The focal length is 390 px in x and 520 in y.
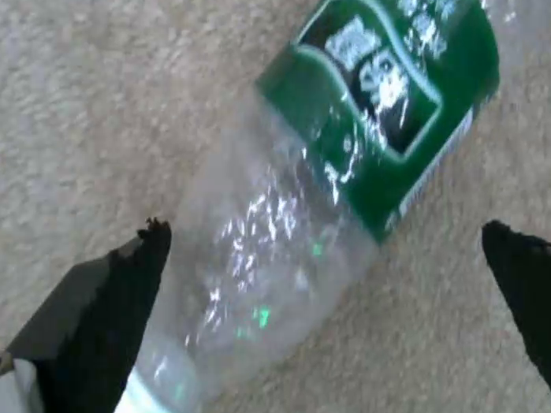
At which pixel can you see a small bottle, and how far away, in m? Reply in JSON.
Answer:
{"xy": [327, 180], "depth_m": 0.113}

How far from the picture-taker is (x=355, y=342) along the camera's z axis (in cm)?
15.4

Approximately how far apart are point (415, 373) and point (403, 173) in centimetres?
7.6

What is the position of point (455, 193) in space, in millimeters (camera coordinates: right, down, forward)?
(75, -4, 157)

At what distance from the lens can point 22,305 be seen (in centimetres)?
15.8

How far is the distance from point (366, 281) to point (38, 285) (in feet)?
0.437

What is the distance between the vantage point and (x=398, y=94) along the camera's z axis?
0.348ft

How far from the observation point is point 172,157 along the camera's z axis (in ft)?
0.527

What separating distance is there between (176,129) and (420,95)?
0.098 meters

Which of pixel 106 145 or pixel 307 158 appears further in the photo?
pixel 106 145

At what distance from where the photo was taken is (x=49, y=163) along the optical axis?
0.161 meters

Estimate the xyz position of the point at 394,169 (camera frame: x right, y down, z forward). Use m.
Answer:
(0.034, -0.008, 0.109)

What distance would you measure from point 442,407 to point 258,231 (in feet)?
0.318

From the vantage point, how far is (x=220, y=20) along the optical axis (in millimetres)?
164

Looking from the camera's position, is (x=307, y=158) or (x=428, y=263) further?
(x=428, y=263)

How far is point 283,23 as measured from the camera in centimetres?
16.3

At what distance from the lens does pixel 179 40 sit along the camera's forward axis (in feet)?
0.537
